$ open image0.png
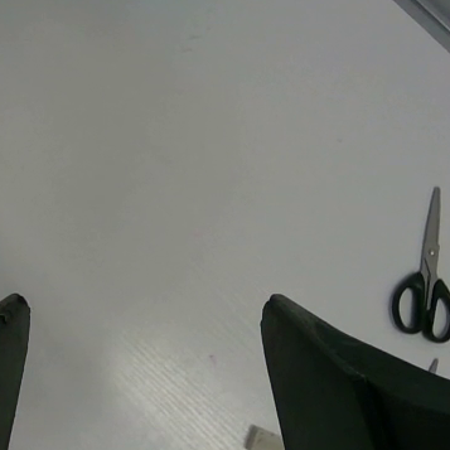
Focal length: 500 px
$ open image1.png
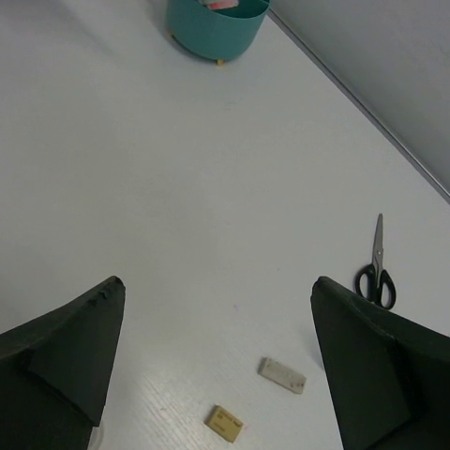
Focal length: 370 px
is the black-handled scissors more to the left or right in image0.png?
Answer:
Right
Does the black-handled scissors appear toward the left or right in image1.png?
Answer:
Right
